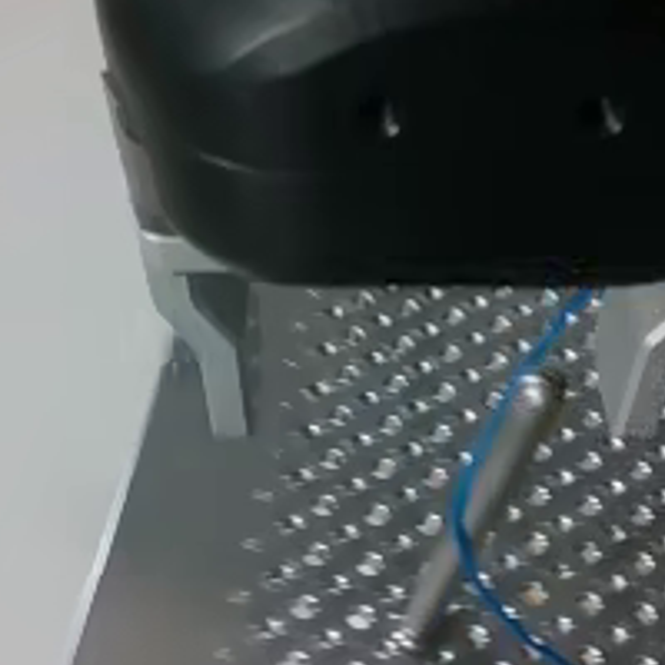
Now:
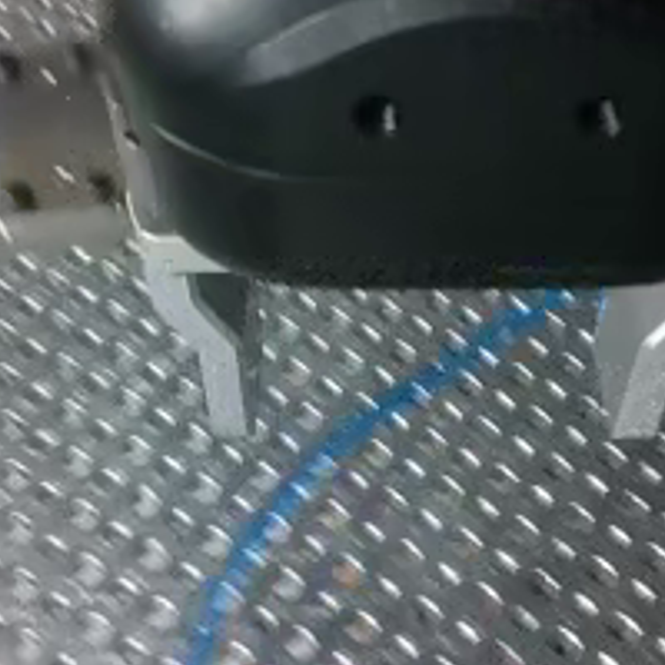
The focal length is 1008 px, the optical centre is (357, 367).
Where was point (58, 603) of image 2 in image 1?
[372, 354]
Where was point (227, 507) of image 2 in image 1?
[511, 340]
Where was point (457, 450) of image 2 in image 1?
out of view
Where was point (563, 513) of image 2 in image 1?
out of view
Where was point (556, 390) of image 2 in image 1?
out of view
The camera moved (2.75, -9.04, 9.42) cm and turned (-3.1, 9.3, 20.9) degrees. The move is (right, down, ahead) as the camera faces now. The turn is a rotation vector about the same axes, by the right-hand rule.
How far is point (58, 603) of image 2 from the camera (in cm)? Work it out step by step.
Match in image 1: (372, 354)
Lens distortion: small
Corrected for the turn = (372, 354) rotated by (3.1, -9.3, -20.9) degrees = (195, 325)
Parallax in y = 325 - 603 = -278 px
Pixels from centre = 325 - 367 = -42 px
Depth = (focal length * move down - pixels from centre * move ahead) / parallax = (1008 * (-9.04) - (-42) * 9.42) / (-278) = (-9112.32 - (-395.64)) / (-278) = -8716.68 / (-278) = 31.4 cm
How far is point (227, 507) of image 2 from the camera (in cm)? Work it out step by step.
Match in image 1: (511, 340)
Lens distortion: small
Corrected for the turn = (511, 340) rotated by (3.1, -9.3, -20.9) degrees = (321, 263)
Parallax in y = 263 - 507 = -244 px
Pixels from centre = 263 - 367 = -104 px
Depth = (focal length * move down - pixels from centre * move ahead) / parallax = (1008 * (-9.04) - (-104) * 9.42) / (-244) = (-9112.32 - (-979.68)) / (-244) = -8132.64 / (-244) = 33.3 cm
